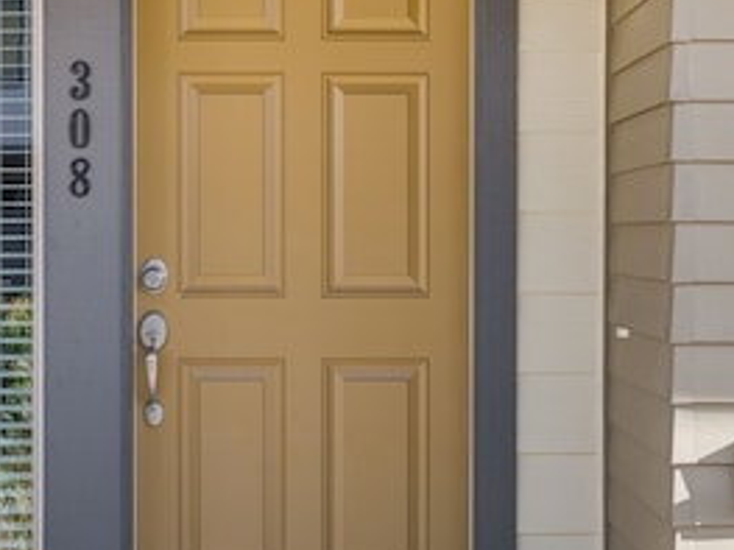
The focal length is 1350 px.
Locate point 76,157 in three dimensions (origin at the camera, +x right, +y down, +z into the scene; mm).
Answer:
(-672, -271, 3090)

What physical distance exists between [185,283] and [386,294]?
0.49 metres

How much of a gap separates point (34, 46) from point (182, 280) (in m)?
0.66

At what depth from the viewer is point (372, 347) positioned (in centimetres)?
330

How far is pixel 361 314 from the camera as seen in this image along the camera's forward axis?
3.29 meters

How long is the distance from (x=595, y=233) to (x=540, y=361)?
12.8 inches

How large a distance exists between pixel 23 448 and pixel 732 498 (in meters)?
1.59

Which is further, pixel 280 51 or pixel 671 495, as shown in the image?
pixel 280 51

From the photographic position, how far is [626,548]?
298cm

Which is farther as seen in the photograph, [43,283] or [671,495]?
[43,283]

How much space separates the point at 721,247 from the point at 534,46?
77 centimetres

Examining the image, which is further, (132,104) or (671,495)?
(132,104)

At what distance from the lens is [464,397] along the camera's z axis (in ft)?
10.8

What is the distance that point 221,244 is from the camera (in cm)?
328

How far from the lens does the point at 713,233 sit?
102 inches

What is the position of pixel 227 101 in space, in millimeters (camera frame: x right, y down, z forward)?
(-341, -423, 3266)

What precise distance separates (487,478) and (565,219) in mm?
629

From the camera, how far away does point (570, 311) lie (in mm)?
3154

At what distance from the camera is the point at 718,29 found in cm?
257

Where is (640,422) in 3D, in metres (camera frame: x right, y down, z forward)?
(0.57, 0.31, 2.83)

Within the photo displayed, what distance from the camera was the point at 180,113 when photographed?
326 cm
